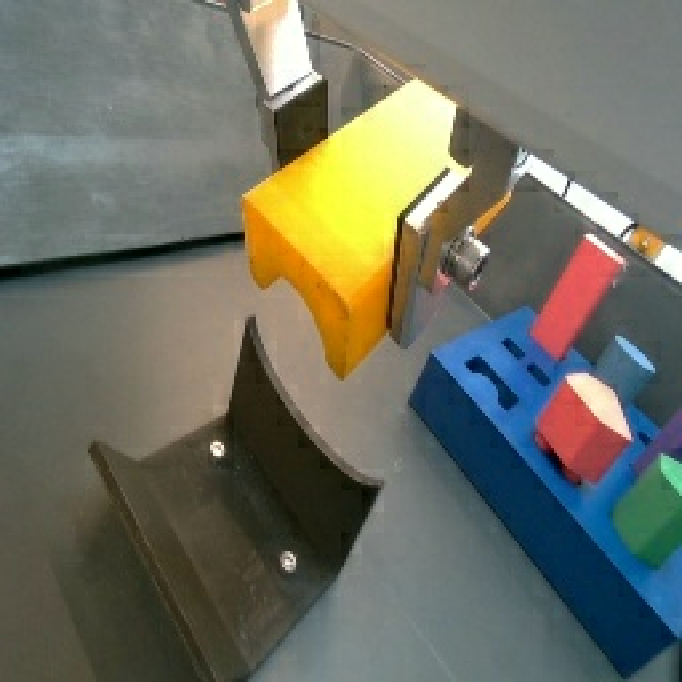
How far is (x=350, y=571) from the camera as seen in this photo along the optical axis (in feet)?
0.909

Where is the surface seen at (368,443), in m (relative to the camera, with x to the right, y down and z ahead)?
(0.031, 0.066, 0.357)

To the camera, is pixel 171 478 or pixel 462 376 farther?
pixel 462 376

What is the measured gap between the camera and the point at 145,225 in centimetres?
39.5

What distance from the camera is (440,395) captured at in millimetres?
382

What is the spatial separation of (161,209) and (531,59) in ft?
1.329

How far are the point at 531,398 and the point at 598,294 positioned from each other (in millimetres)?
120

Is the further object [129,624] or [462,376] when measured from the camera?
[462,376]

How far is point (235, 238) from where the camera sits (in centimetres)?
48.3

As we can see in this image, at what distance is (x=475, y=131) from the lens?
0.094 meters

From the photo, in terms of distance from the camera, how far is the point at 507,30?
2.48 inches

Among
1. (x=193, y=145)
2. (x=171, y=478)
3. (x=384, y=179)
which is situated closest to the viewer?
(x=384, y=179)

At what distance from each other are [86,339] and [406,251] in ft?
0.963

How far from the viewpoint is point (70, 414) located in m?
0.273

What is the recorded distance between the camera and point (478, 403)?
0.360m

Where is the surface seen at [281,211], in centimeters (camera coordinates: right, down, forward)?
(-1.6, -2.9, 12.6)

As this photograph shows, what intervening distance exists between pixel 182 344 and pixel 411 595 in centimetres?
23.0

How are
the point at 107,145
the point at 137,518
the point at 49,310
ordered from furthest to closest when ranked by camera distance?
the point at 107,145
the point at 49,310
the point at 137,518

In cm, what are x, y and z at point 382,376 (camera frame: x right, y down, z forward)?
(5.0, 2.7, 42.2)

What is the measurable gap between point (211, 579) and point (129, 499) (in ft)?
0.189

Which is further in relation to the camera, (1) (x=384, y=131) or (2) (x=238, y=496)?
(2) (x=238, y=496)

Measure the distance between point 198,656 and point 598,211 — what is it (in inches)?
24.64

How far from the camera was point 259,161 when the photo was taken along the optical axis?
19.95 inches
